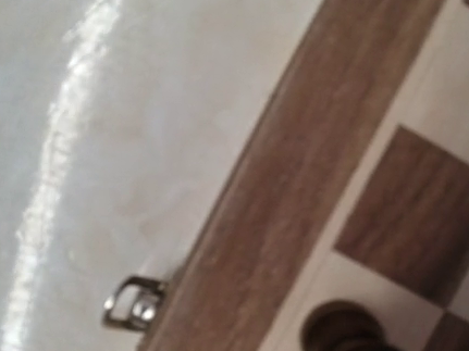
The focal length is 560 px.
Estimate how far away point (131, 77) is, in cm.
13.4
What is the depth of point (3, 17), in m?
0.131
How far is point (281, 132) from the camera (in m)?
0.114
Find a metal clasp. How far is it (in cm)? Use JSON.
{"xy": [140, 295], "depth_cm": 12.8}
